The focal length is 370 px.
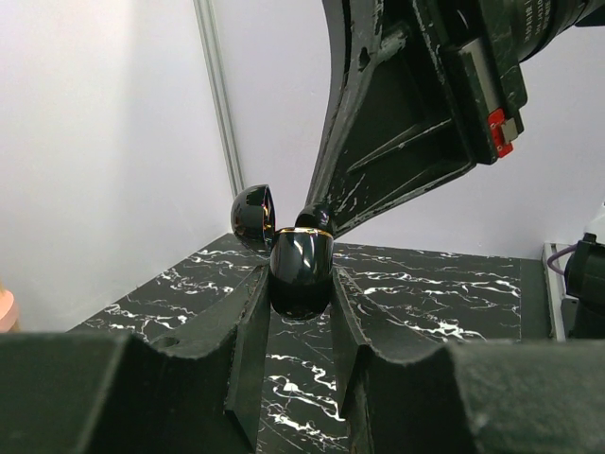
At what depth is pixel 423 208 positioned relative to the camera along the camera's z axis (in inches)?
31.86

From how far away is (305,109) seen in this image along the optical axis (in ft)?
2.781

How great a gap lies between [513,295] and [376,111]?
1.816 ft

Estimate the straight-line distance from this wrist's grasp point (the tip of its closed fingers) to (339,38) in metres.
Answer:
0.107

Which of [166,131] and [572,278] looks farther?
[166,131]

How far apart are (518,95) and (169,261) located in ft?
2.698

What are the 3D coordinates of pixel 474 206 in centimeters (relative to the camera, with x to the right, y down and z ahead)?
(35.0, -4.9, 75.4)

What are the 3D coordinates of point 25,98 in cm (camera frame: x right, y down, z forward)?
(-43.7, -20.6, 57.1)

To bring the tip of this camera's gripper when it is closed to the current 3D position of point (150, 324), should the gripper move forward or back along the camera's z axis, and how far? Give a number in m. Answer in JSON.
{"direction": "forward", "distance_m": 0.491}

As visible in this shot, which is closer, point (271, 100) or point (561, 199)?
point (561, 199)

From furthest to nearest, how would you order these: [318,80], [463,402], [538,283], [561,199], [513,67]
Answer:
[318,80], [561,199], [538,283], [513,67], [463,402]

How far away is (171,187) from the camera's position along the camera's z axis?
84.2 centimetres

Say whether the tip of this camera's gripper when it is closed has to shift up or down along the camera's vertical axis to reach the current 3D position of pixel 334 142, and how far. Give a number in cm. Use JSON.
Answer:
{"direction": "up", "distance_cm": 5.6}

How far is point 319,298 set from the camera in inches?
5.04

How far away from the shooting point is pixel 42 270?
2.013ft

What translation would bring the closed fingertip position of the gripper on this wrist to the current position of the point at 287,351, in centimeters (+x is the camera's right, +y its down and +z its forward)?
(-2.1, 15.5, 38.2)

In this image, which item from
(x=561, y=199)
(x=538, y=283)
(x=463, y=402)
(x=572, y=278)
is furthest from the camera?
(x=561, y=199)

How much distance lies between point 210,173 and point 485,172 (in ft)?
2.098

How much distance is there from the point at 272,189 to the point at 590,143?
0.674m

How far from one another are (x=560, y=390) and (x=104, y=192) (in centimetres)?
78.4

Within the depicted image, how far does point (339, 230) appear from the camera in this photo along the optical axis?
0.163 metres

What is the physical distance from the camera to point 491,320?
53.6cm

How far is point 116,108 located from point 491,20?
0.734 metres

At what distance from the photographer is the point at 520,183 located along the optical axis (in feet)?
2.292

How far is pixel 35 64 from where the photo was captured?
58.0 cm

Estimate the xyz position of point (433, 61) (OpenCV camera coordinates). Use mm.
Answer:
(49, -64, 139)

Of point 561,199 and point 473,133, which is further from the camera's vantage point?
point 561,199
